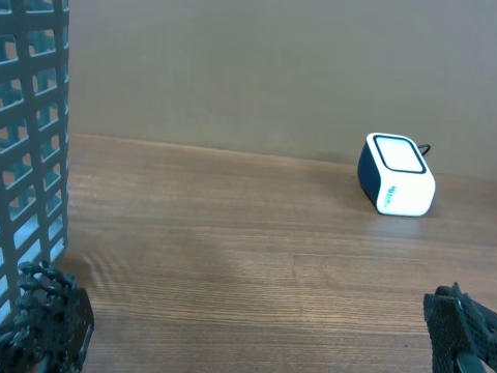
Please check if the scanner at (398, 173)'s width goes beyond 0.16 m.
no

